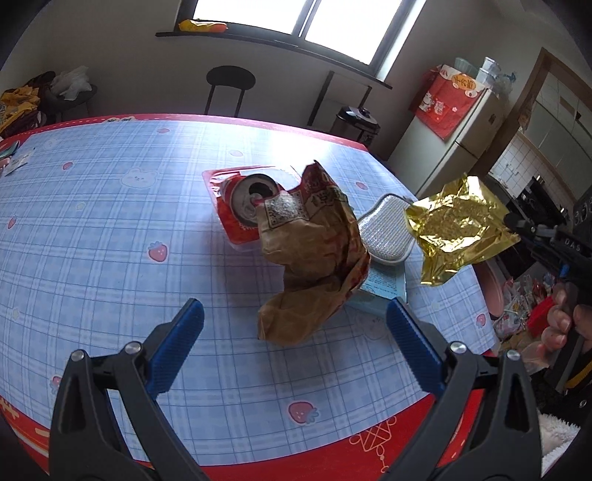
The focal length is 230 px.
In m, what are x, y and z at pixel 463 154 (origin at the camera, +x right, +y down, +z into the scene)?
(1.219, -0.610, 1.252)

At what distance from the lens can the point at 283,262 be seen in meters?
0.19

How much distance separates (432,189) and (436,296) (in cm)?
149.9

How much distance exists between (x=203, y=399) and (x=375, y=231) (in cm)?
29.4

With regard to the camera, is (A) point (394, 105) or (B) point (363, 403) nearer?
(B) point (363, 403)

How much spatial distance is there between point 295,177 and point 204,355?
26.2 cm

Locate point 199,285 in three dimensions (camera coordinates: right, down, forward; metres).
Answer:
(-0.105, 0.051, 0.227)

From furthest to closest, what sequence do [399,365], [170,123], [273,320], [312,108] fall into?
1. [312,108]
2. [170,123]
3. [399,365]
4. [273,320]

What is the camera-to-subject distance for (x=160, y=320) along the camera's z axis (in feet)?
0.61

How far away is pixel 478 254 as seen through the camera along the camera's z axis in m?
0.19

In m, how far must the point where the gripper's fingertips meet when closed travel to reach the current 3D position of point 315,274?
0.08

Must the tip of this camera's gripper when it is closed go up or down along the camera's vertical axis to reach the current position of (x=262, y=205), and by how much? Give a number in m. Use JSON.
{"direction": "up", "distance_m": 0.065}

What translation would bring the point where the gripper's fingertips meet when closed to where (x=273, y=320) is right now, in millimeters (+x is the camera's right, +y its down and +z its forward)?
(-20, 37, 57)

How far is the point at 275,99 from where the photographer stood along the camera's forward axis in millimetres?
1210

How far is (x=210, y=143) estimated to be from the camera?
1.327ft

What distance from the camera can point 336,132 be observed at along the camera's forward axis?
1.25 metres

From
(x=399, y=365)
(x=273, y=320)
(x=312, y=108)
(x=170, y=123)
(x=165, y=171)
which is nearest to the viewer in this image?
(x=273, y=320)

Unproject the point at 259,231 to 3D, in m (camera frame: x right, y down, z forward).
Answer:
(-0.032, -0.005, 0.199)

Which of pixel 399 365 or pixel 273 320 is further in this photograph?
pixel 399 365

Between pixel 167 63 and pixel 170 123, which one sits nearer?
pixel 170 123

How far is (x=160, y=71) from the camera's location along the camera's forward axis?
78.1 centimetres

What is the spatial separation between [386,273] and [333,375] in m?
0.15

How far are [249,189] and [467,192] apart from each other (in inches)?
9.99

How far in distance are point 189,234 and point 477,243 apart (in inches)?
13.30

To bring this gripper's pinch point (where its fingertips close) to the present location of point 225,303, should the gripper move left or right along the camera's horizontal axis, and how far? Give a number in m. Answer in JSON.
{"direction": "left", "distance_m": 0.074}

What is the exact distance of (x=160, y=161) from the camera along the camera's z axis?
327mm

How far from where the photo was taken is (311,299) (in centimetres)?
19.7
